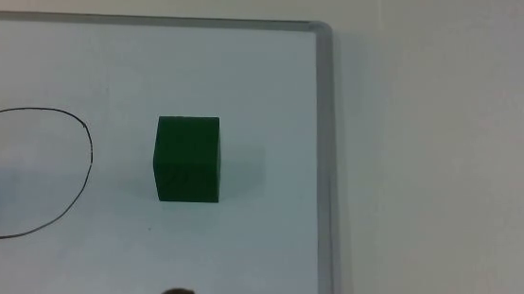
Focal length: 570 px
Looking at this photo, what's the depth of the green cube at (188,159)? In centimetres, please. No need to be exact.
43 cm
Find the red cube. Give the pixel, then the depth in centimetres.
I can't answer that: there isn't a red cube in the photo.
